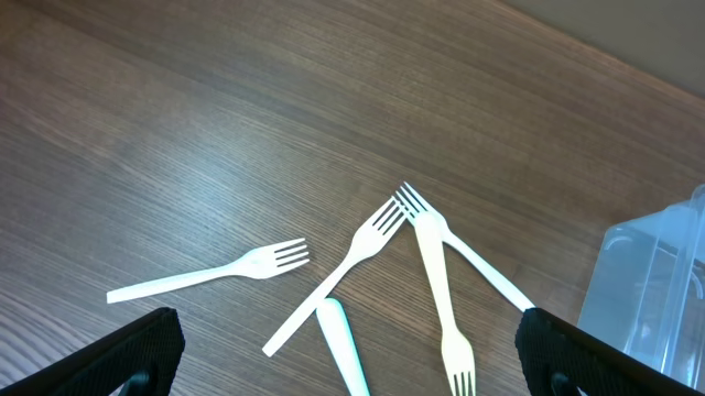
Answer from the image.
> Depth order question: does pixel column 566, row 193 come after pixel column 251, row 293 going away from the camera?
a: Yes
b: No
a
> the camera and pixel column 293, row 325 more than 0.72 m apart?
a: No
b: Yes
a
> Pixel column 205, row 369 nearer to the lens than pixel column 376, row 128?
a: Yes
b: No
a
> Taking depth into account, what's the distance between pixel column 293, row 325 and pixel column 251, row 293?
a: 0.022 m
b: 0.045 m
b
> Where along the depth axis is pixel column 317, row 224, counting from the camera?
a: 0.164 m
b: 0.650 m
c: 0.082 m
d: 0.326 m
d
> What is the depth value of pixel column 206, row 153?
a: 0.335 m
b: 0.986 m
c: 0.575 m
d: 0.195 m
a
